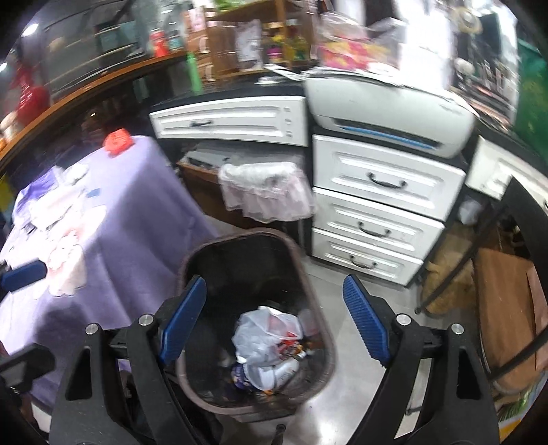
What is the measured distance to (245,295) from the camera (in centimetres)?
48.9

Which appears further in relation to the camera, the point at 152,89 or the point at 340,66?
the point at 152,89

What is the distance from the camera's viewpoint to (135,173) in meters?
0.273

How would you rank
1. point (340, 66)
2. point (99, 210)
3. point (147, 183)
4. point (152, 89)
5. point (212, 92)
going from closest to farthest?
point (99, 210), point (147, 183), point (340, 66), point (212, 92), point (152, 89)

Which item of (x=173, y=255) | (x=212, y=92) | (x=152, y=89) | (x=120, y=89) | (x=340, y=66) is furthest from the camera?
(x=120, y=89)

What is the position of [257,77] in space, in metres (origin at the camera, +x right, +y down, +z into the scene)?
(-0.065, -0.551, 0.668)

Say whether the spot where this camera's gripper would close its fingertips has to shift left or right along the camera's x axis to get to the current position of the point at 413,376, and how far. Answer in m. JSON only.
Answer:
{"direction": "right", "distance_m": 0.042}

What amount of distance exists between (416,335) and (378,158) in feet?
1.678

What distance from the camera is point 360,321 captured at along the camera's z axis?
3.43 inches

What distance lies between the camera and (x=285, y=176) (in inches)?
25.27

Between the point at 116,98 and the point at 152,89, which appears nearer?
the point at 152,89

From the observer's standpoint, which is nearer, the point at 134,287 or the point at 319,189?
the point at 134,287

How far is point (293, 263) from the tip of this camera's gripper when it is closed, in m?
0.212

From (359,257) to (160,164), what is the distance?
0.704 metres

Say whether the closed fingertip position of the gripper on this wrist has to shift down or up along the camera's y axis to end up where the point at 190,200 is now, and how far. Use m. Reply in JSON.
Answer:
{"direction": "up", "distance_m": 0.080}

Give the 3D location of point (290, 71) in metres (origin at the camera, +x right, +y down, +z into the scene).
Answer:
(0.049, -0.465, 0.529)

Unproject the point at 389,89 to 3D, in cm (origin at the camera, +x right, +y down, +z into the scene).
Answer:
(23.0, -26.5, 31.4)

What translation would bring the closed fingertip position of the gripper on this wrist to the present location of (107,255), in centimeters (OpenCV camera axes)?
(-20.2, 0.5, 6.2)

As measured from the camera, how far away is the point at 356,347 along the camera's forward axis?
0.639m

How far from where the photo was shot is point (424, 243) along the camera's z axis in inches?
21.62

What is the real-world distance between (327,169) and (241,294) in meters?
0.415

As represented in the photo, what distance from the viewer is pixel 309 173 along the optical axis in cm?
63.4

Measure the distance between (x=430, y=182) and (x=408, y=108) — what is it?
0.217 meters

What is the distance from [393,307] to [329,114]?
0.761 m

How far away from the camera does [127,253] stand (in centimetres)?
22.2

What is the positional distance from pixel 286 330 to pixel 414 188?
0.488m

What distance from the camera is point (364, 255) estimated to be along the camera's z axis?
2.348 ft
